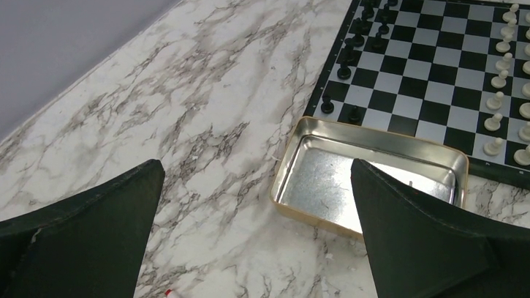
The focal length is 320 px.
Q1. How far apart sideways are the gripper tips and the black pawn at pixel x=327, y=107, and in what direction?
A. left: 83 millimeters
B. right: 83 millimeters
A1. B. right: 83 millimeters

Q2. In the direction the gripper is pointing, how far off is the board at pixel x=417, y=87?
A. 431 millimeters
B. 831 millimeters
C. 224 millimeters
D. 1602 millimeters
A2. C. 224 millimeters

Q3. how far is the board off the gripper centerline, left or right?
A. right: 203 millimeters
B. left: 203 millimeters
A3. A. right: 203 millimeters

Q4. What is the projected distance from the fingertips to the black pawn at pixel x=327, y=107 along the approach direction?
A. 605 millimeters
B. 209 millimeters
C. 356 millimeters
D. 123 millimeters
A4. B. 209 millimeters

